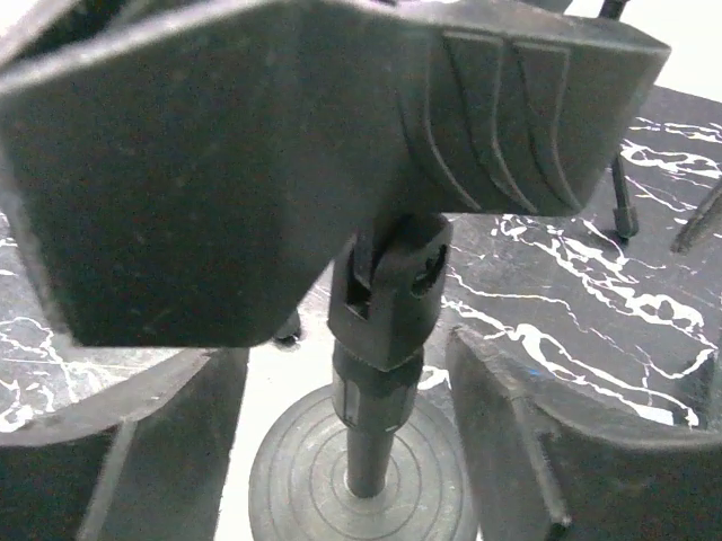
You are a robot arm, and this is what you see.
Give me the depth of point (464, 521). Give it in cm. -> Approximately 22.7 centimeters.
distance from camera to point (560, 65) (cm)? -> Approximately 6.1 centimeters.
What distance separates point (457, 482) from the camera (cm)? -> Approximately 23.7 centimeters.
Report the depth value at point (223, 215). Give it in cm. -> Approximately 4.7 centimeters.
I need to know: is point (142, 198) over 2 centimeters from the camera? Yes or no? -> Yes.
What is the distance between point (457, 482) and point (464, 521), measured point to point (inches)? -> Approximately 0.7 inches.
